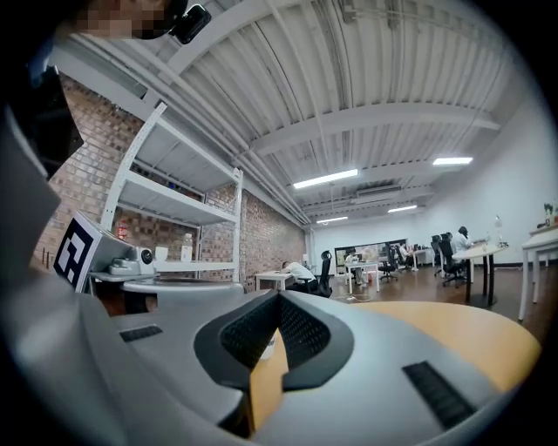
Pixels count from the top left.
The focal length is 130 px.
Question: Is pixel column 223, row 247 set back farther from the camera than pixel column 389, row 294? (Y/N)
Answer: N

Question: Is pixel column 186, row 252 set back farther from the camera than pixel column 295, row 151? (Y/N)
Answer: N

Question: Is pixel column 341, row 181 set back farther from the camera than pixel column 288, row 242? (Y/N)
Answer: N

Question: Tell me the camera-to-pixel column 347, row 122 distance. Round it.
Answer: 131 cm

